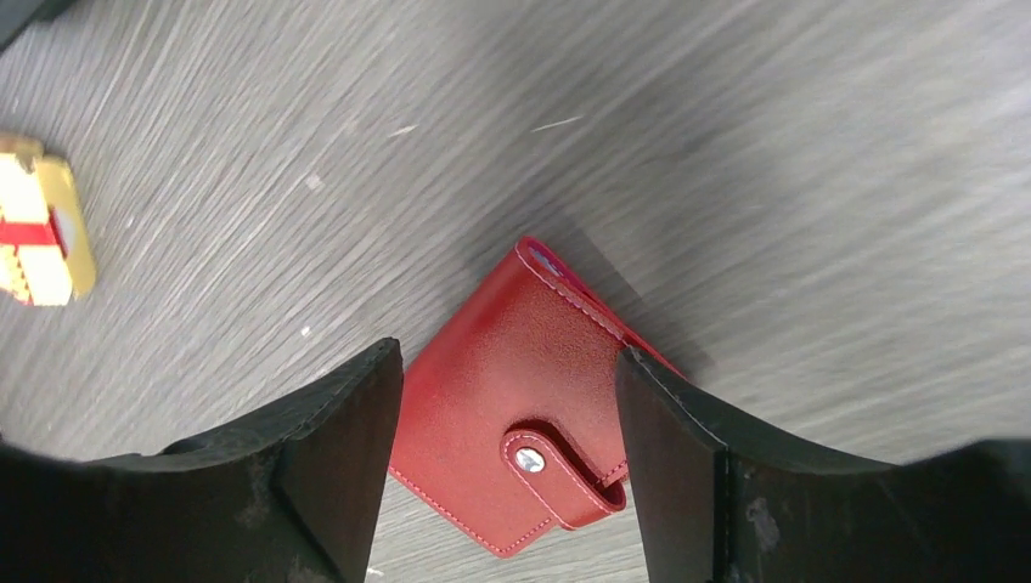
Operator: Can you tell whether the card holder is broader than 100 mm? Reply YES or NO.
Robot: NO
